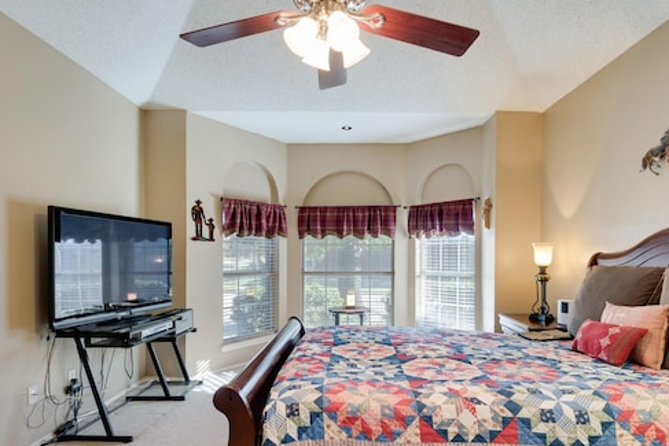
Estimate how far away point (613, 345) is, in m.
1.957
